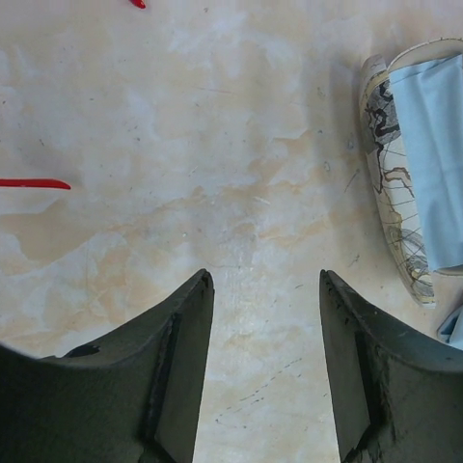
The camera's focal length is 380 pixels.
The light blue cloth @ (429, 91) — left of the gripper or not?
No.
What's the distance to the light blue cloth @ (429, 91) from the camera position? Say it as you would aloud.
Two hundred forty-four millimetres.
